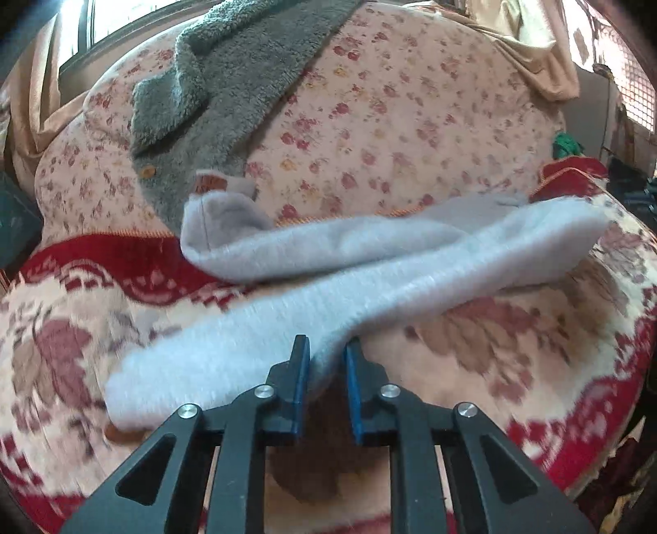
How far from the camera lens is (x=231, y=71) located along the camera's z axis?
299 mm

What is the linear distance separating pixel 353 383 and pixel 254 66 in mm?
466

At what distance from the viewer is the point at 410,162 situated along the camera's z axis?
1.361 ft

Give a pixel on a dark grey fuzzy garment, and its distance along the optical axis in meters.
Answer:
(214, 95), 0.306 meters

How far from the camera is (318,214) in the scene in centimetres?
40.3

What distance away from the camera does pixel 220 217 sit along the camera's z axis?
28.2cm

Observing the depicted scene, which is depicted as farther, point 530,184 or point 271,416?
point 530,184

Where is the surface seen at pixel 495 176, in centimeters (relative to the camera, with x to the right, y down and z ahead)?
(38.6, -22.7, 45.0)

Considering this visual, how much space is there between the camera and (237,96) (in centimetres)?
31.1

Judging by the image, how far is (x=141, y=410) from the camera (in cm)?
11.0

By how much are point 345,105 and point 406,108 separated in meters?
0.12

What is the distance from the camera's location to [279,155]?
381 millimetres

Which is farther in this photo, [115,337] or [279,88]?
[279,88]

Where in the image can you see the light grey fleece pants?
[370,263]

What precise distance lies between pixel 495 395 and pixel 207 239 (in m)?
0.34

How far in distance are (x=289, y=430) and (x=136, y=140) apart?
465 millimetres

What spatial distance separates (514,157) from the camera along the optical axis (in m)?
0.46

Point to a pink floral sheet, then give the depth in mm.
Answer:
(390, 123), 398 mm

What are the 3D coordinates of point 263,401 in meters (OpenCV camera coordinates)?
(-0.020, 0.040, 0.071)

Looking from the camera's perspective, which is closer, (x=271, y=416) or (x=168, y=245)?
(x=271, y=416)
